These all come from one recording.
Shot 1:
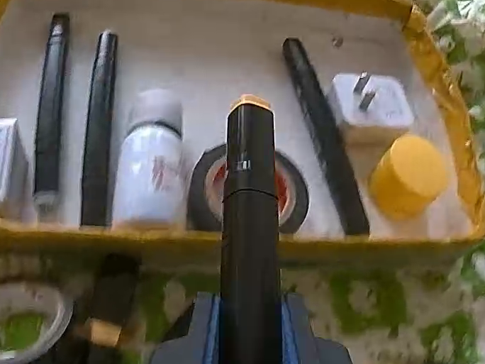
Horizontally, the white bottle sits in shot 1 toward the left.
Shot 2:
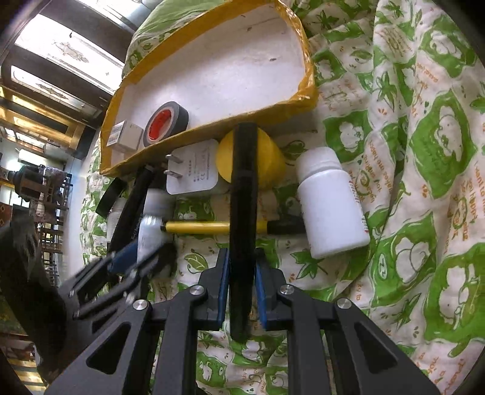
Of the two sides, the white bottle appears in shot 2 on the right.
